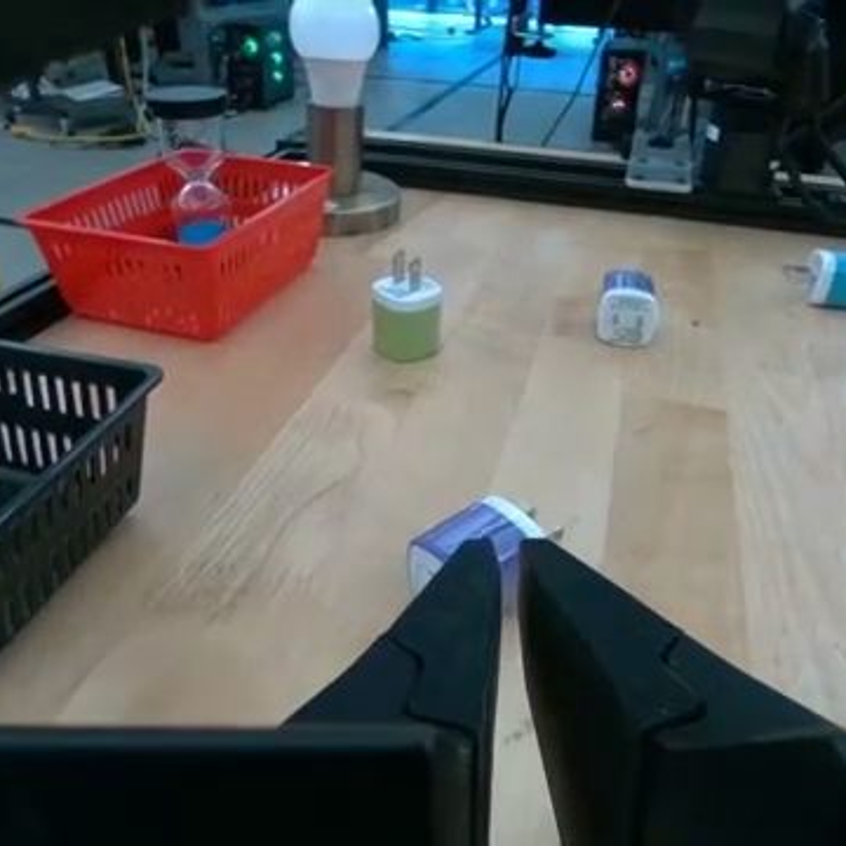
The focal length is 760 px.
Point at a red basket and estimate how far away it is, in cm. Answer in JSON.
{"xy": [151, 283], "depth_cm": 37.5}
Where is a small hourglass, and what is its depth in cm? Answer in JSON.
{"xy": [186, 106], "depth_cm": 42.1}
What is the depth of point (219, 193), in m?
0.461
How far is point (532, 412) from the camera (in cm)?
34.7
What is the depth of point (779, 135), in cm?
56.8
